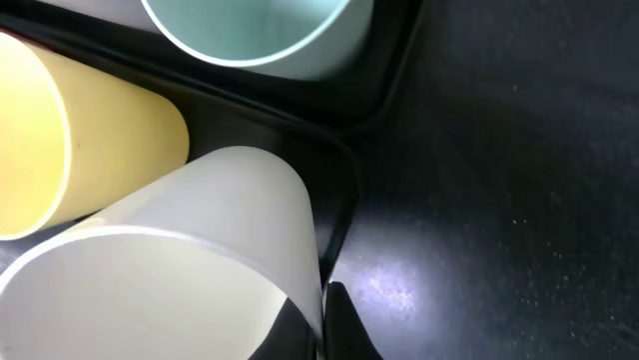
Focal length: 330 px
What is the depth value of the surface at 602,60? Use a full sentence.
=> Looking through the camera, the surface at 602,60 is about 146mm away.
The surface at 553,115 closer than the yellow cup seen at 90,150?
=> No.
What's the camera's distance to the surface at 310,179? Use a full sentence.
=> From the lens, the surface at 310,179 is about 179mm away.
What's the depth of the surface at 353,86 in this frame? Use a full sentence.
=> The depth of the surface at 353,86 is 169mm.
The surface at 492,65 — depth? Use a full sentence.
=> Relative to the camera, the surface at 492,65 sits at a depth of 155mm.
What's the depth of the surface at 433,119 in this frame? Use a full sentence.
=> The image puts the surface at 433,119 at a depth of 163mm.
